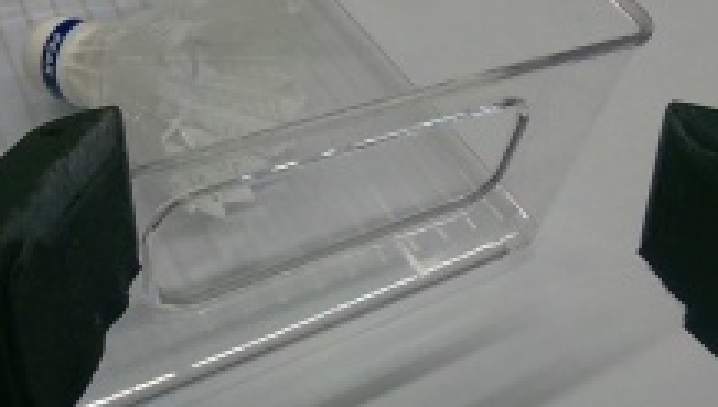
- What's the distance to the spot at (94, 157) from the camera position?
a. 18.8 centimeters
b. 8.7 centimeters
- b.
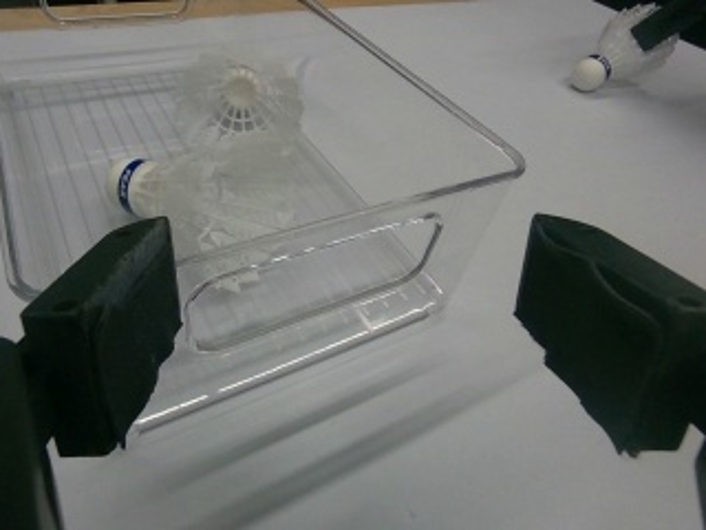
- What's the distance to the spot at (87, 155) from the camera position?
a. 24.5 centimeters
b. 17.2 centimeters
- a.
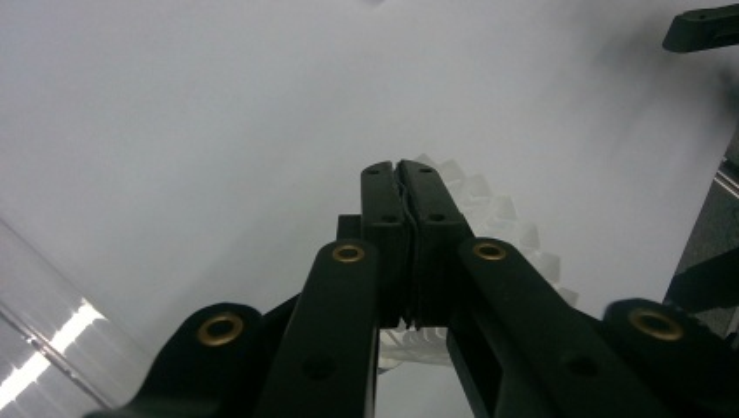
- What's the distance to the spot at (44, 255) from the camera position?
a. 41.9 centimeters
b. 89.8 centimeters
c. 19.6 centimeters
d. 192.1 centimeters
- c.
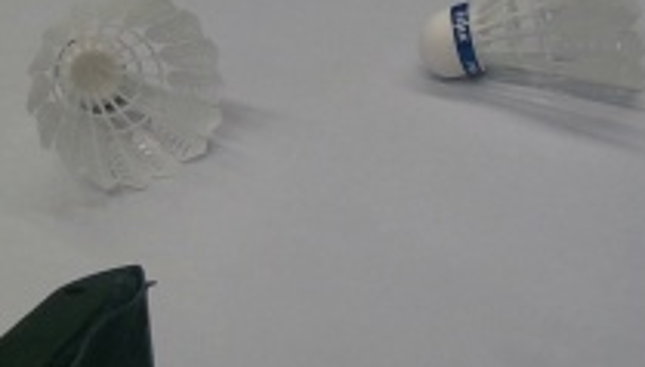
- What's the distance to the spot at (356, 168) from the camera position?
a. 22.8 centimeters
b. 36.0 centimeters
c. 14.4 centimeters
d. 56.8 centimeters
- a.
